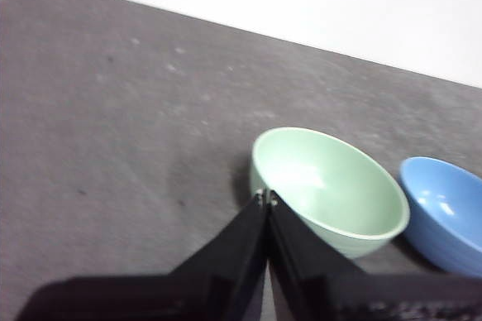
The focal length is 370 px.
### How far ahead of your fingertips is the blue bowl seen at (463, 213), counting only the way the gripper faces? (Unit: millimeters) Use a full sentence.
The forward offset of the blue bowl seen at (463, 213) from the gripper's fingertips along the tool axis is 237 mm.

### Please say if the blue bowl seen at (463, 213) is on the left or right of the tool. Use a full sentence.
With respect to the fingers, the blue bowl seen at (463, 213) is located on the right.

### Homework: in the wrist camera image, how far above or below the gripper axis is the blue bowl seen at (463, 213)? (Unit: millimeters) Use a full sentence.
Measured in the wrist cam image, the blue bowl seen at (463, 213)'s vertical distance from the end effector's aim line is 160 mm down.

